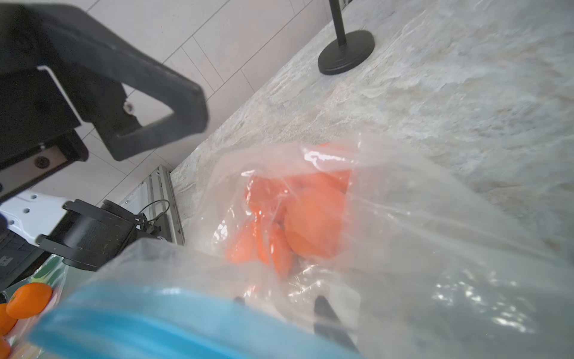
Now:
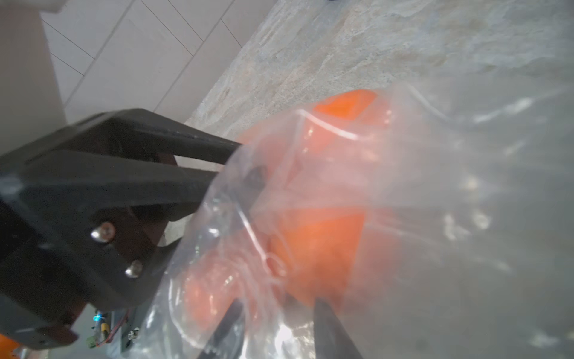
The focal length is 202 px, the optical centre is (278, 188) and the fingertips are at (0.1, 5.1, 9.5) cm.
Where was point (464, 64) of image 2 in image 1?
[397, 133]
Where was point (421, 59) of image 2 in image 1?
[375, 126]
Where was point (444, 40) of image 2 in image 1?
[389, 117]
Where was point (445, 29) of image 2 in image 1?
[390, 110]
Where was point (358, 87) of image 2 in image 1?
[339, 136]
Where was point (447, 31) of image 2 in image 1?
[391, 112]
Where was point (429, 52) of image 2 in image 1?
[380, 122]
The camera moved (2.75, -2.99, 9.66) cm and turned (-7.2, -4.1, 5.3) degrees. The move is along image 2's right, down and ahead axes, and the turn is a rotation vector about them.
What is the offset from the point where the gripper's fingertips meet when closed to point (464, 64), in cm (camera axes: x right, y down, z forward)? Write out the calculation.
Same point in image 1: (397, 133)
Lens distortion: small
Corrected for the turn = (397, 133) rotated by (7.2, 4.1, -5.3) degrees = (416, 88)
Shift in x = 416 - 464 = -48 px
Pixels from centre = 416 - 278 = 138 px
Depth = (focal length * move right - pixels from centre * move ahead) / shift = (202 * 2.75 - 138 * 9.66) / (-48) = (555.5 - 1333.08) / (-48) = -777.58 / (-48) = 16.2 cm
Right of the camera: about 15.0 cm
Down from the camera: about -9.4 cm
From the fingertips = (right, down, depth) - fingertips = (15.0, -9.4, 16.2) - (0.1, 5.1, 9.5) = (14.9, -14.5, 6.7) cm
If I closed now, would that point be between the fingertips? no
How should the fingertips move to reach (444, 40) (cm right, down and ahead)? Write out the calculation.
Same point in image 1: (389, 117)
Lens distortion: small
Corrected for the turn = (389, 117) rotated by (7.2, 4.1, -5.3) degrees = (407, 71)
Shift in x = 407 - 444 = -37 px
Pixels from centre = 407 - 278 = 129 px
Depth = (focal length * move right - pixels from centre * move ahead) / shift = (202 * 2.75 - 129 * 9.66) / (-37) = (555.5 - 1246.14) / (-37) = -690.64 / (-37) = 18.7 cm
Right of the camera: about 15.4 cm
Down from the camera: about -12.8 cm
From the fingertips = (right, down, depth) - fingertips = (15.4, -12.8, 18.7) - (0.1, 5.1, 9.5) = (15.3, -17.9, 9.2) cm
If I closed now, would that point be between the fingertips? no
